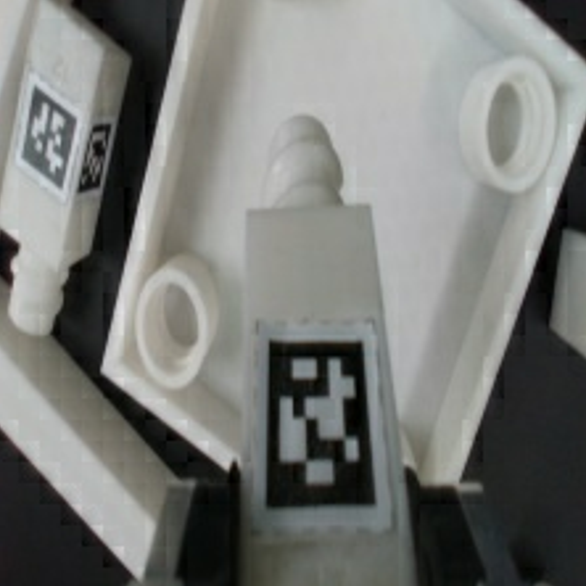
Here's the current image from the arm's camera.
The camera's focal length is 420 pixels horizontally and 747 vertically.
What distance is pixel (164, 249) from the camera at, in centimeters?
Roughly 21.9 cm from the viewpoint.
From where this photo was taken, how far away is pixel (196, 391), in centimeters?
Around 22.0 cm.
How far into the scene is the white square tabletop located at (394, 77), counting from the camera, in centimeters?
Somewhere near 20.7 cm.
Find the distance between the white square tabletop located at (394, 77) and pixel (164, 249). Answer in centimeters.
roughly 12.7 cm
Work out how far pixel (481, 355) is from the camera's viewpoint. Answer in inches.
About 7.9 in from the camera.
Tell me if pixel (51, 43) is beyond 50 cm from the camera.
No
